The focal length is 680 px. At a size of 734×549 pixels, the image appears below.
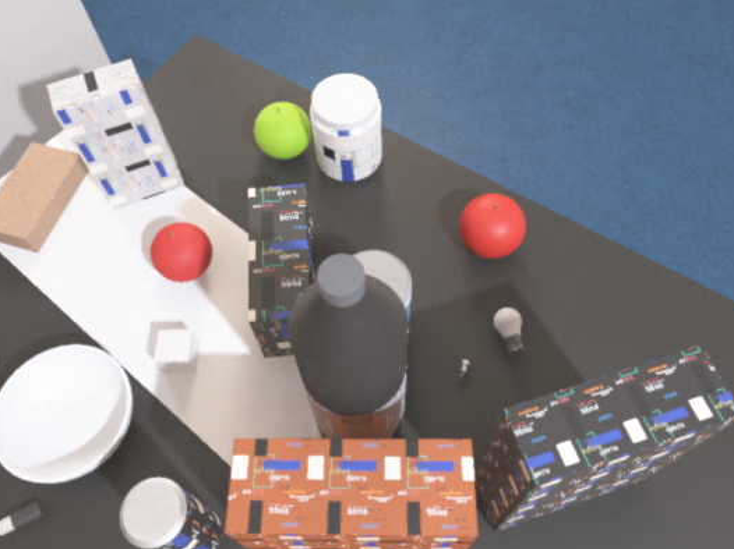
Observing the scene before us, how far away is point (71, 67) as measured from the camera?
46.69 inches

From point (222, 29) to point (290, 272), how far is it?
1.43 metres

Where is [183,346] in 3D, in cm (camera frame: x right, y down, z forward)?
(-19.0, 7.4, 70.8)

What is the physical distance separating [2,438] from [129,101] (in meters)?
0.36

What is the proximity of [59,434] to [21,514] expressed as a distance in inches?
3.22

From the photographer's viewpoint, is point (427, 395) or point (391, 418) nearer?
point (391, 418)

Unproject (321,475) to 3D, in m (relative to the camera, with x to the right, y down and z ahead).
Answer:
(-0.031, 0.139, 0.476)

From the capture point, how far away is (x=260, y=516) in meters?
0.46

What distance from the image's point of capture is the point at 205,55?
37.63 inches

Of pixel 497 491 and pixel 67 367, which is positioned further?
pixel 67 367

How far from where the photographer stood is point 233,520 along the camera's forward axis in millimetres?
463

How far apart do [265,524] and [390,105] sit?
141.2cm

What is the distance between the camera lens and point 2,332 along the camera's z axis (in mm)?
761

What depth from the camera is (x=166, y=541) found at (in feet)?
1.74

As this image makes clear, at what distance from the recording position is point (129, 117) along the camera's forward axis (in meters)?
0.72

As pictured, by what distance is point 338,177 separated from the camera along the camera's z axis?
83.5 cm

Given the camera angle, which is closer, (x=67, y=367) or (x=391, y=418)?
(x=391, y=418)
